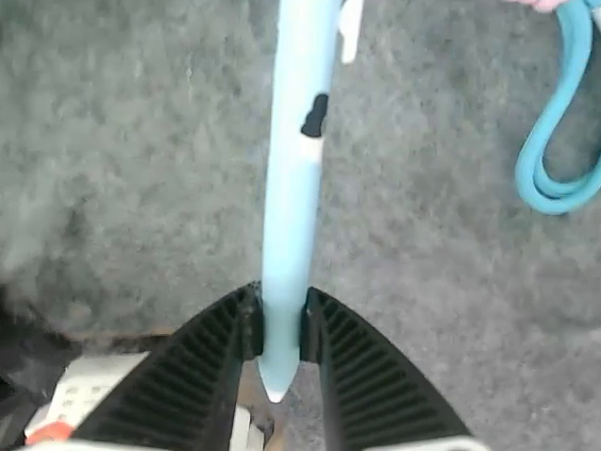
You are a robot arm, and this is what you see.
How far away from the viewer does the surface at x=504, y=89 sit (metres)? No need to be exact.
0.17 metres

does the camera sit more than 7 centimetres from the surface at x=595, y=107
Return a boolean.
true

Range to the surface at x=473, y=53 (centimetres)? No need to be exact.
16 centimetres

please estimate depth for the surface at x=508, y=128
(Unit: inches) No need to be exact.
7 inches

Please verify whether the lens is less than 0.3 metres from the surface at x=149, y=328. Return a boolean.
true

